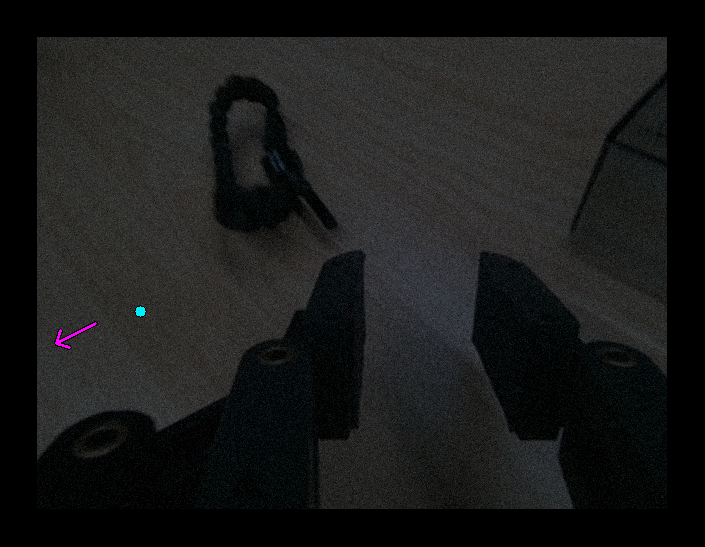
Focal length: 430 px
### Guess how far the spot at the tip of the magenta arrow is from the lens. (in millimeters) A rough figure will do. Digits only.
136

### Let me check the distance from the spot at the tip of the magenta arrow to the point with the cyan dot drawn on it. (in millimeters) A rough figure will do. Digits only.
25

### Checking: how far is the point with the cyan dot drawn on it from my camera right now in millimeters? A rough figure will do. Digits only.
138

